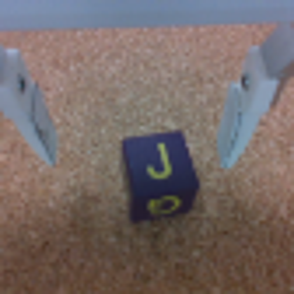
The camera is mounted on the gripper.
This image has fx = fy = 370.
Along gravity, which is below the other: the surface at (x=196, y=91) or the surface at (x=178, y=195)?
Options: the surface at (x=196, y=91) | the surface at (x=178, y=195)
the surface at (x=196, y=91)
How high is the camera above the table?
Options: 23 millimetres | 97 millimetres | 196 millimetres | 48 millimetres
196 millimetres
